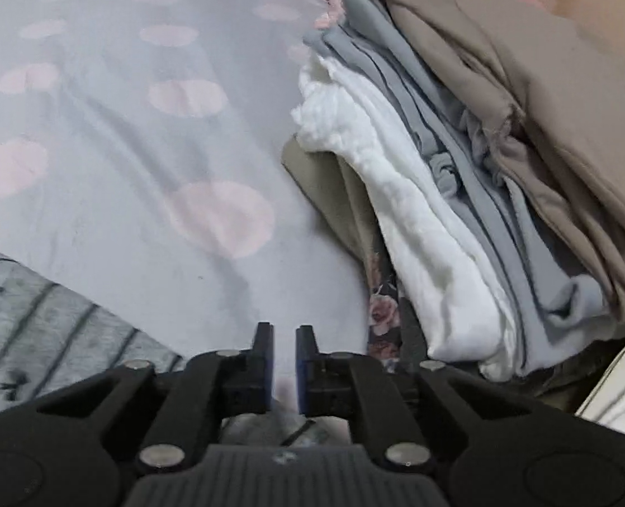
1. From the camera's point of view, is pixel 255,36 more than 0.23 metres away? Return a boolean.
true
